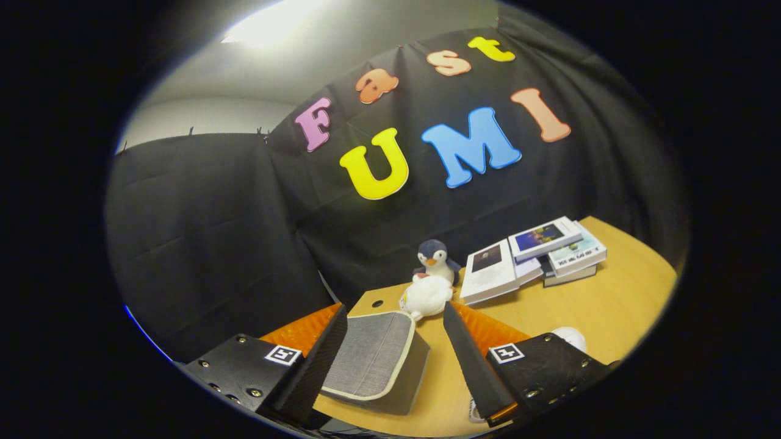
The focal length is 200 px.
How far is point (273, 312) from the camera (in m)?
0.768
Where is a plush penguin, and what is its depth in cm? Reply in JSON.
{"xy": [440, 266], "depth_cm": 66.5}
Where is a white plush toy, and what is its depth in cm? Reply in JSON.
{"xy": [424, 299], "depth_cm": 55.6}
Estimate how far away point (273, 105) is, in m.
1.667
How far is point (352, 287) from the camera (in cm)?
114.6
